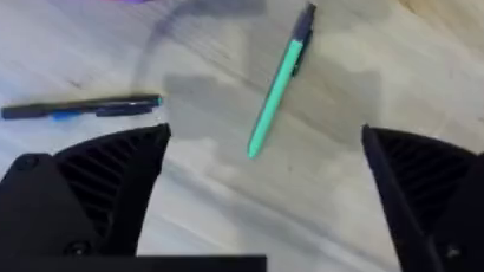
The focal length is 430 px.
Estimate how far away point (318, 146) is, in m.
0.405
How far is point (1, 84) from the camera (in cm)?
36.0
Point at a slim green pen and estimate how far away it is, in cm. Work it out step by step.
Position in the image: (278, 85)
Edge pixels: (251, 158), (314, 4)
Size in the image = √((314 − 251)² + (158 − 4)²) = 166 px
True size ≈ 14.6 cm
Depth = focal length × true size / size in the image = 430 × 14.6 / 166 = 37.8 cm
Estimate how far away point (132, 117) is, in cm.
37.8
